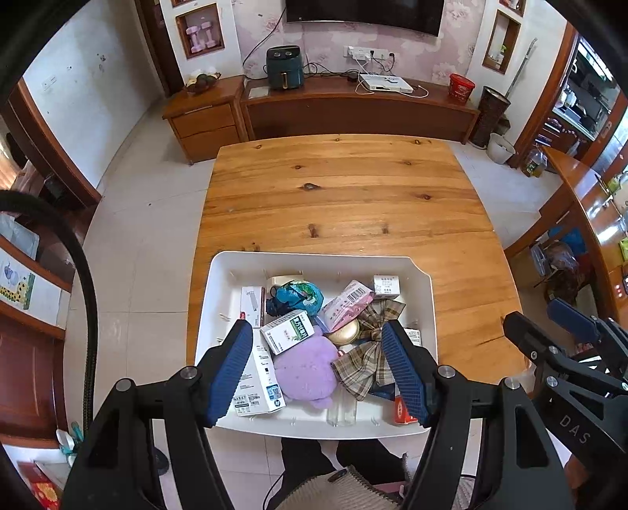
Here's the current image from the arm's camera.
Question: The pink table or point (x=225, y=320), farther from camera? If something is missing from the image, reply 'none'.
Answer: none

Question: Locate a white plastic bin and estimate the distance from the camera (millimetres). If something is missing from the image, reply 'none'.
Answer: (x=220, y=298), 330 mm

